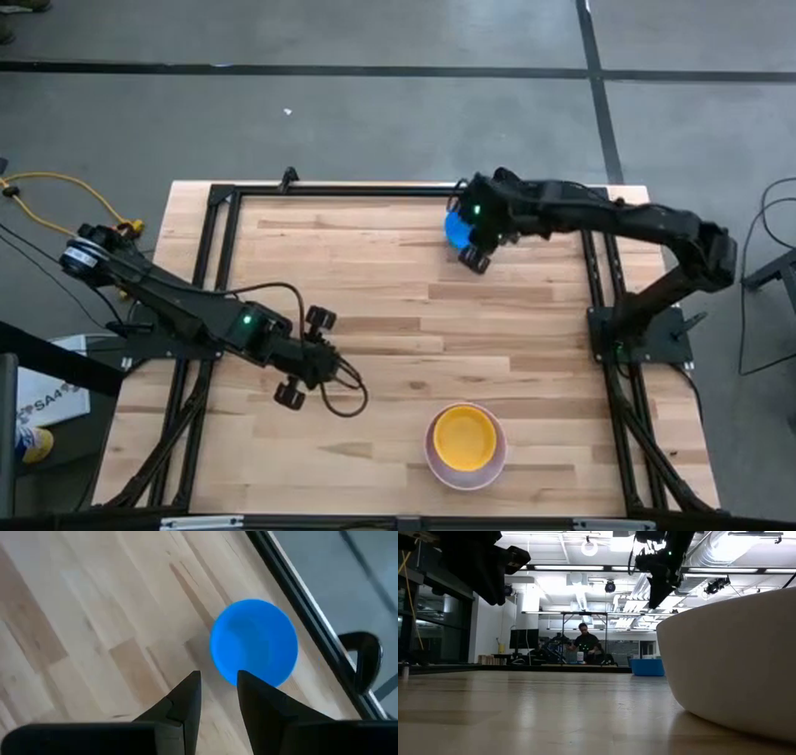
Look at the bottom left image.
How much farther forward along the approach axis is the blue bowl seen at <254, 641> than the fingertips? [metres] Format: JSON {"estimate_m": 0.196}
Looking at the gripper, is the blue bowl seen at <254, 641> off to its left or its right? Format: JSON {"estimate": "right"}
